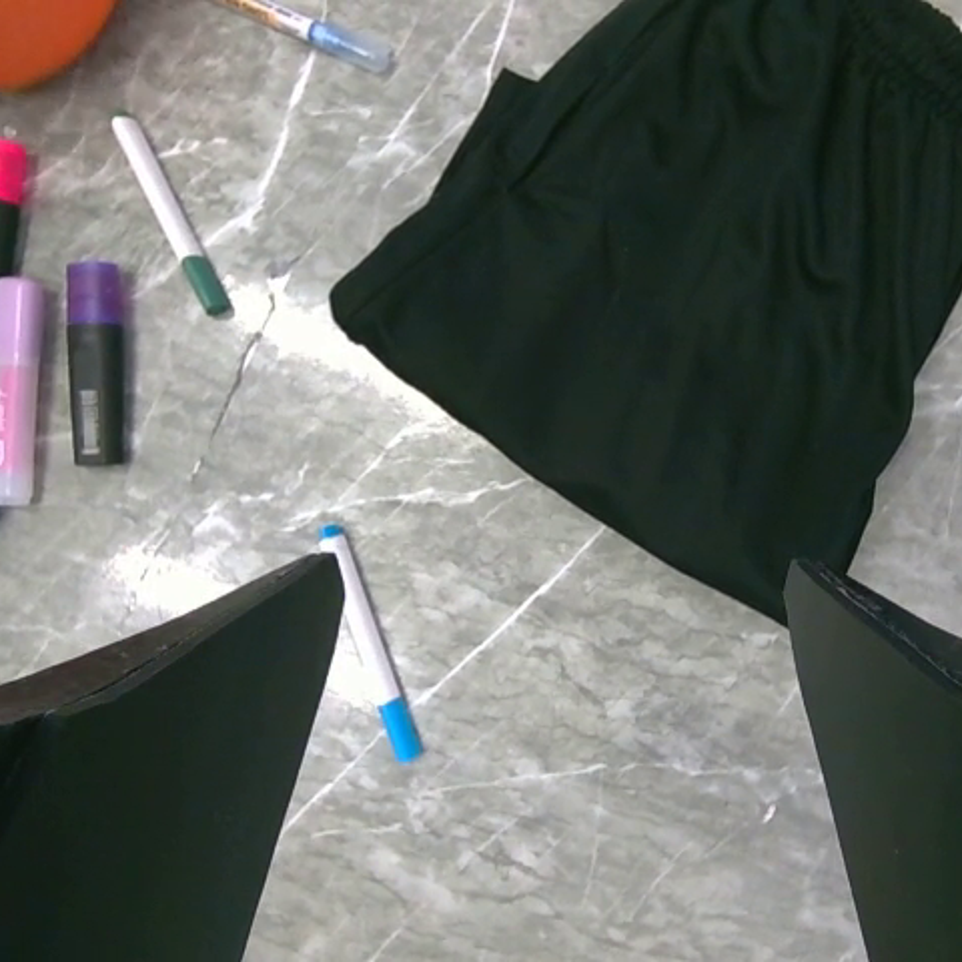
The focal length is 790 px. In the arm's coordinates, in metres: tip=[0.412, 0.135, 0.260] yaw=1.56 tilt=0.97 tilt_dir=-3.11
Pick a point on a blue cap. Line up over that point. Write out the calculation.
Blue cap: at (399, 726)
Going straight down, the gripper lands at: (612, 559)
Error right in the picture ≈ -0.105 m
Error up in the picture ≈ -0.082 m
Picture right, in the arm's axes = (cos(yaw), sin(yaw)) = (cos(1.56), sin(1.56)) = (0.011, 1.000)
Picture up, in the arm's axes = (-sin(yaw), cos(yaw)) = (-1.000, 0.011)
Move = error right × picture right + error up × picture up = -0.105 × (0.011, 1.000) + (-0.082) × (-1.000, 0.011) = (0.081, -0.106) m
New position = tip + move = (0.412, 0.135) + (0.081, -0.106) = (0.493, 0.029) m
Length of the move = √(0.081² + (-0.106)²) = 0.133 m
Lined up before the move (within 0.02 m)? 0.133 ≥ 0.02, so no
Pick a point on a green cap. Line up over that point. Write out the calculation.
Green cap: at (203, 281)
Going straight down, the gripper lands at: (612, 559)
Error right in the picture ≈ -0.212 m
Error up in the picture ≈ 0.144 m
Picture right, in the arm's axes = (cos(yaw), sin(yaw)) = (cos(1.56), sin(1.56)) = (0.011, 1.000)
Picture up, in the arm's axes = (-sin(yaw), cos(yaw)) = (-1.000, 0.011)
Move = error right × picture right + error up × picture up = -0.212 × (0.011, 1.000) + 0.144 × (-1.000, 0.011) = (-0.146, -0.210) m
New position = tip + move = (0.412, 0.135) + (-0.146, -0.210) = (0.266, -0.075) m
Length of the move = √((-0.146)² + (-0.210)²) = 0.256 m
Lined up before the move (within 0.02 m)? 0.256 ≥ 0.02, so no
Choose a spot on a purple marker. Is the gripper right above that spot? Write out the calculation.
Purple marker: at (97, 295)
Going straight down, the gripper lands at: (612, 559)
Error right in the picture ≈ -0.263 m
Error up in the picture ≈ 0.134 m
Picture right, in the arm's axes = (cos(yaw), sin(yaw)) = (cos(1.56), sin(1.56)) = (0.011, 1.000)
Picture up, in the arm's axes = (-sin(yaw), cos(yaw)) = (-1.000, 0.011)
Move = error right × picture right + error up × picture up = -0.263 × (0.011, 1.000) + 0.134 × (-1.000, 0.011) = (-0.137, -0.262) m
New position = tip + move = (0.412, 0.135) + (-0.137, -0.262) = (0.275, -0.127) m
Length of the move = √((-0.137)² + (-0.262)²) = 0.296 m
Lined up (within 0.02 m)? 0.296 ≥ 0.02, so no
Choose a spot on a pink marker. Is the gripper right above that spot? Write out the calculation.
Pink marker: at (17, 295)
Going straight down, the gripper lands at: (612, 559)
Error right in the picture ≈ -0.304 m
Error up in the picture ≈ 0.135 m
Picture right, in the arm's axes = (cos(yaw), sin(yaw)) = (cos(1.56), sin(1.56)) = (0.011, 1.000)
Picture up, in the arm's axes = (-sin(yaw), cos(yaw)) = (-1.000, 0.011)
Move = error right × picture right + error up × picture up = -0.304 × (0.011, 1.000) + 0.135 × (-1.000, 0.011) = (-0.138, -0.303) m
New position = tip + move = (0.412, 0.135) + (-0.138, -0.303) = (0.274, -0.168) m
Length of the move = √((-0.138)² + (-0.303)²) = 0.333 m
Lined up (within 0.02 m)? 0.333 ≥ 0.02, so no
